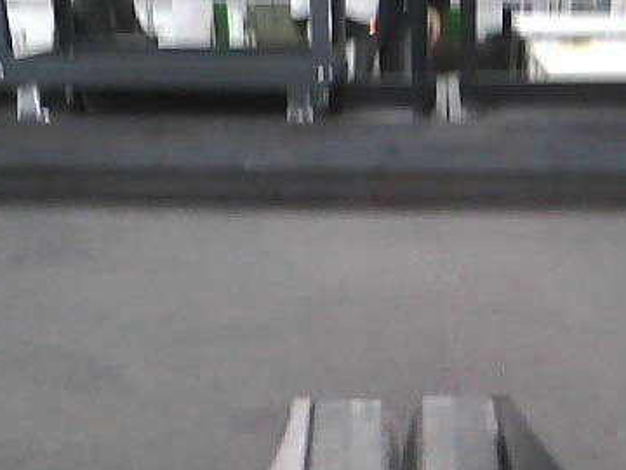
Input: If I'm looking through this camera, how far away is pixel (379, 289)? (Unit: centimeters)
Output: About 76.7 cm.
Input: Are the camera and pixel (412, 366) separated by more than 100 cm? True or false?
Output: False
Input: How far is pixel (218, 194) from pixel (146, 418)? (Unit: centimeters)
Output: Approximately 43.2 cm.
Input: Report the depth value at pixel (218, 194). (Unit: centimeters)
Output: Pixel (218, 194) sits about 99.1 cm away.
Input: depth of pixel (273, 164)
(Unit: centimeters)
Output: Approximately 95.3 cm.
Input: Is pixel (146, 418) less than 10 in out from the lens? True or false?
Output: False
